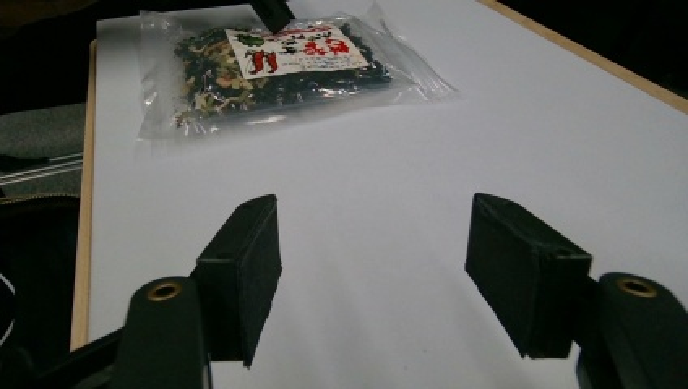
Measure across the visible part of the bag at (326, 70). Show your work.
Actual span ≈ 28.2 cm
Edge pixels: (141, 76), (430, 68)
Apparent span = √((430 - 141)² + (76 - 68)²) = 289 px
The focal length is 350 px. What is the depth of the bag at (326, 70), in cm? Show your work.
Distance from the camera = focal length × actual span / apparent span = 350 × 28.2 / 289 = 34.2 cm
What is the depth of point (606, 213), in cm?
24.5
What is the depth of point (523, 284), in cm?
7.5
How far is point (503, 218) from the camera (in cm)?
8.4
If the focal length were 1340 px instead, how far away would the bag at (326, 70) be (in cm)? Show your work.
Distance from the camera = focal length × actual span / apparent span = 1340 × 28.2 / 289 = 130.8 cm
